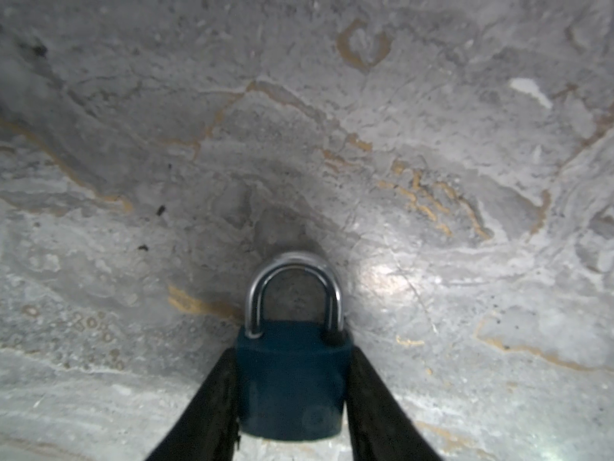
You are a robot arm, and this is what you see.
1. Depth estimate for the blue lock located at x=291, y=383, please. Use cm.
8.2 cm.
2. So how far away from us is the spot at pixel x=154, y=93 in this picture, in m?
0.069 m.
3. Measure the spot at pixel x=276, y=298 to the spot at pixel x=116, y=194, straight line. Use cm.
6.0 cm.
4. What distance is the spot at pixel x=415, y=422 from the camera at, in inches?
4.4 in.
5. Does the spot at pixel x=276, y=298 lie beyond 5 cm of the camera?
Yes.
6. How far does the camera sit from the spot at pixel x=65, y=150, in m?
0.072 m.
